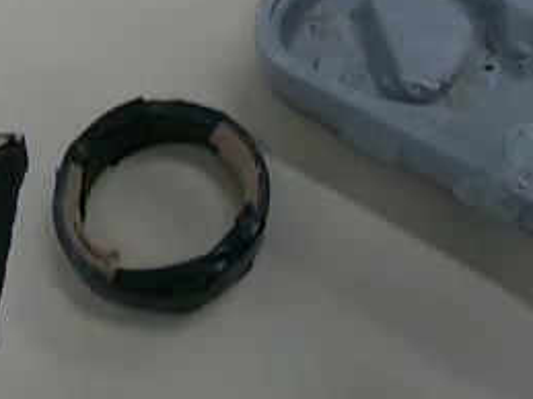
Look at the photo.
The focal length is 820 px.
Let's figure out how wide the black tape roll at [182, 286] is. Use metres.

0.040

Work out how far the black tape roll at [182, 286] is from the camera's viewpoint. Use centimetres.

14.6

